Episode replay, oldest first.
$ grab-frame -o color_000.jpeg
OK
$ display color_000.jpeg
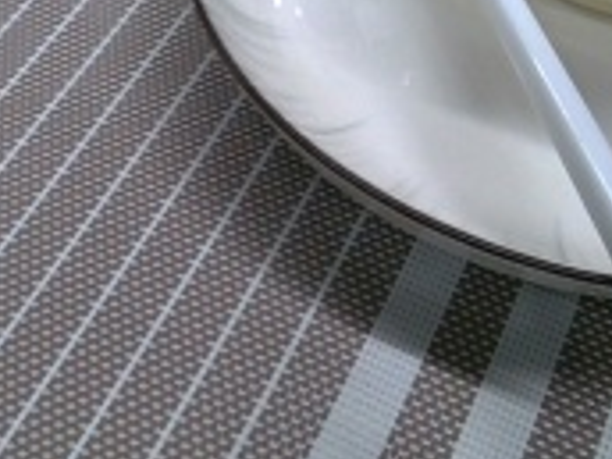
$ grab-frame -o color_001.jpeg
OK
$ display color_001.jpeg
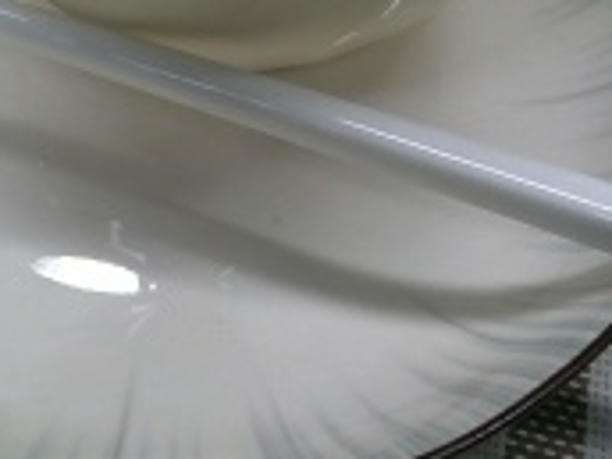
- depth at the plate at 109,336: 11.6 cm.
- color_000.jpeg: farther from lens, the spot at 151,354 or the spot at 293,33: The spot at 293,33.
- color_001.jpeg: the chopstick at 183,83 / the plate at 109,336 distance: 4.0 cm.
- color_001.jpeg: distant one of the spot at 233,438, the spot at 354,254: The spot at 354,254.
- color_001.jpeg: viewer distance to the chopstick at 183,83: 11.5 cm.
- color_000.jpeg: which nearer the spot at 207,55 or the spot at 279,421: The spot at 279,421.
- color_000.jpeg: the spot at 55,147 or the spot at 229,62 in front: The spot at 229,62.
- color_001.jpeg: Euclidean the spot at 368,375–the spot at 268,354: 1.5 cm.
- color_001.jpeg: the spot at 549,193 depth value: 9.0 cm.
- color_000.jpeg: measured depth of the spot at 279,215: 16.6 cm.
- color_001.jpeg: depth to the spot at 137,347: 11.6 cm.
